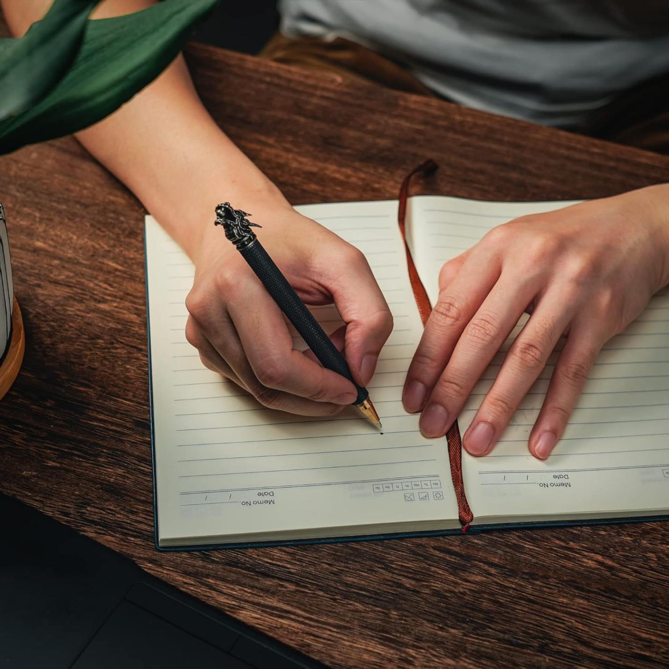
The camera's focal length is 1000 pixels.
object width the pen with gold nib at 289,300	1 cm.
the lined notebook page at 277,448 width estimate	16 cm.
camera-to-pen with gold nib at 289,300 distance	44 cm.
